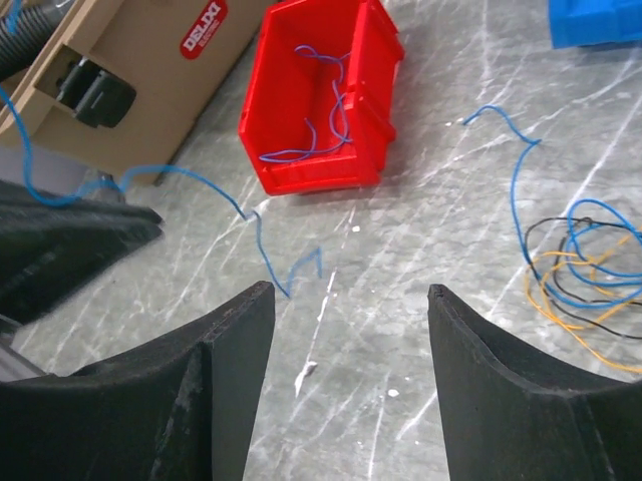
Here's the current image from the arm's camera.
The distance between the camera and pixel (496, 292) comes out to 303 mm.
Of the pair pixel (30, 303) and pixel (562, 269), the one farther out is pixel (562, 269).
Measured from the camera, pixel (45, 108) is 437 mm away.
The distance from pixel (439, 461) to pixel (239, 276) is 257 mm.
The estimated depth of pixel (439, 461) from the camera is 291 mm.
Looking through the camera, pixel (239, 276) is about 453 mm away.
Pixel (30, 303) and pixel (496, 292) are 278 mm apart.
Pixel (340, 389) appears at a camera distance of 351 mm.
